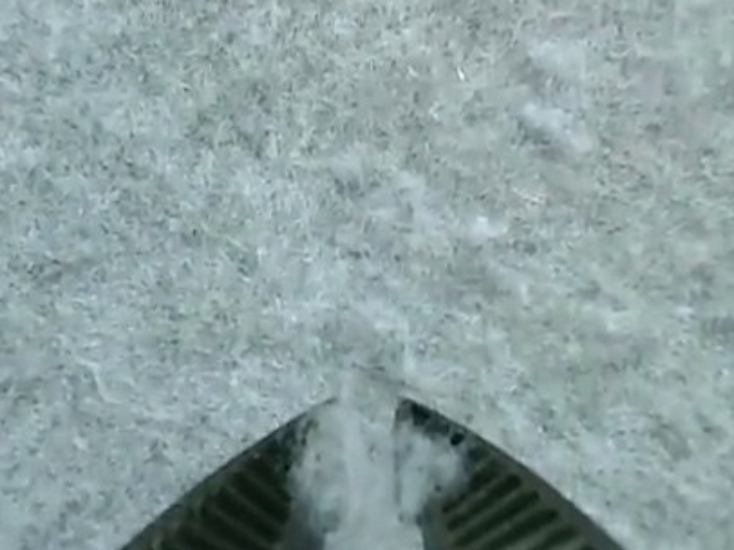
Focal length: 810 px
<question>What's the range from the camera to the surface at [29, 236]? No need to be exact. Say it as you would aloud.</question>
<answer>seventeen centimetres</answer>
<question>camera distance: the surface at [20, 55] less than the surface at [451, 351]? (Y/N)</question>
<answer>N</answer>
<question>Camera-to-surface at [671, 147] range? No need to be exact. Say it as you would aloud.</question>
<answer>fifteen centimetres</answer>
